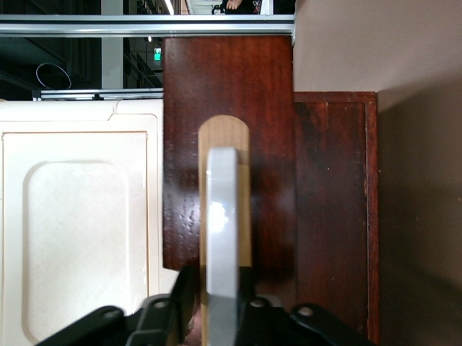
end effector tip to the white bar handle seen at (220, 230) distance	5 cm
